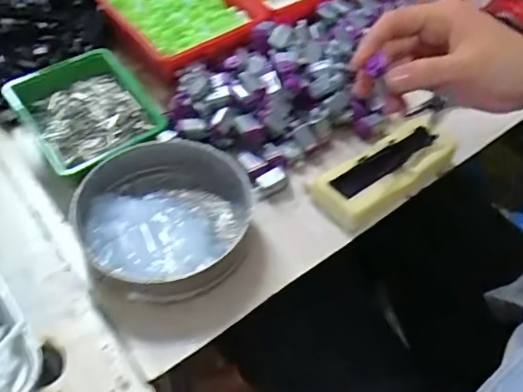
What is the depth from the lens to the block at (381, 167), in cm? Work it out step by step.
Opposite edges: (325, 213), (446, 133)
Physical span across the line of sight ~ 12.7 cm
Apparent span = sqrt((446 - 325)**2 + (213 - 133)**2) = 145 px
Focal length ~ 520 px
Distance from the camera = focal length * physical span / apparent span = 520 * 12.7 / 145 = 45.5 cm
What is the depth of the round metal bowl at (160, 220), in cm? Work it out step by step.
Opposite edges: (68, 218), (251, 218)
Physical span across the line of sight ~ 15.1 cm
Apparent span = 251 - 68 = 183 px
Distance from the camera = focal length * physical span / apparent span = 520 * 15.1 / 183 = 42.9 cm
